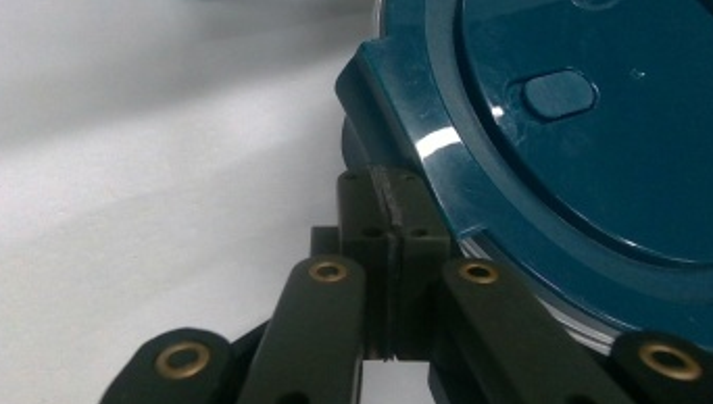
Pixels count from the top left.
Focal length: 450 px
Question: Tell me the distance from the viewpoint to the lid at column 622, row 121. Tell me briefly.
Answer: The estimated depth of the lid at column 622, row 121 from the camera is 117 millimetres.

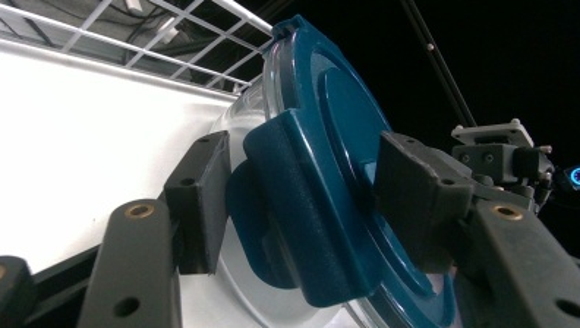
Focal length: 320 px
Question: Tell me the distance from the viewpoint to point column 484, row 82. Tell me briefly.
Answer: The estimated depth of point column 484, row 82 from the camera is 1073 millimetres.

